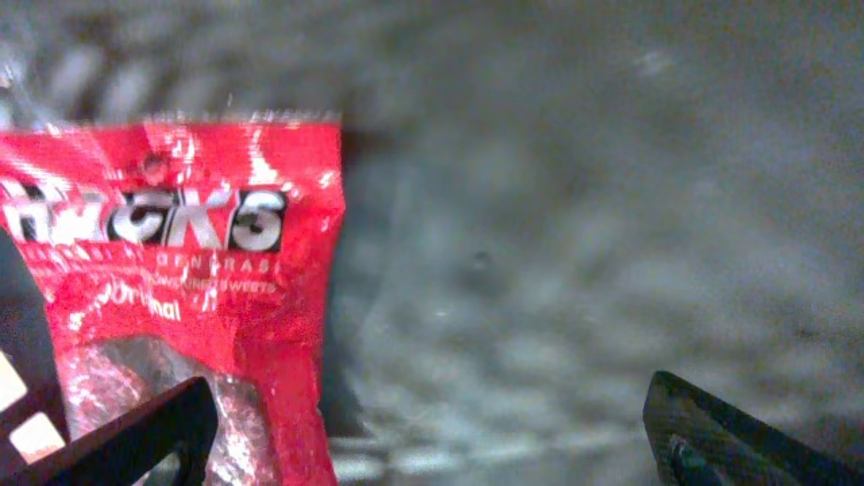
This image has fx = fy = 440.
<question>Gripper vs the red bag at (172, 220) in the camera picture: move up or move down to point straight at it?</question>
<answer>up</answer>
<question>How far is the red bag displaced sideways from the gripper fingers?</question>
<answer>left 8.0 cm</answer>
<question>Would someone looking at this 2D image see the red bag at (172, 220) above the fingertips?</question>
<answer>yes</answer>
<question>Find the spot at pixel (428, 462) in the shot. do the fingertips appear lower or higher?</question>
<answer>higher</answer>
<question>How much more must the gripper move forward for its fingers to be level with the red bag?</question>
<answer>around 5.3 cm</answer>
